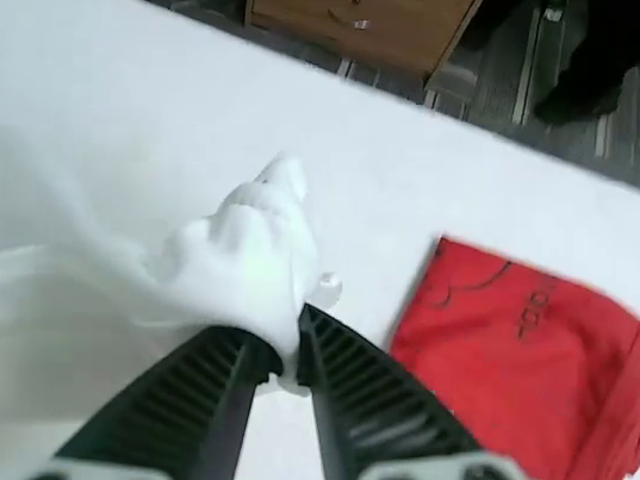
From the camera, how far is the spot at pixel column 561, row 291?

It's 15.1 inches away.

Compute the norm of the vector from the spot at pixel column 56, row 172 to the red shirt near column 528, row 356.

roughly 14.0 inches

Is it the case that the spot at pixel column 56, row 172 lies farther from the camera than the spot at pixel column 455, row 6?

no

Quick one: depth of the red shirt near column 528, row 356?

Its depth is about 14.4 inches.

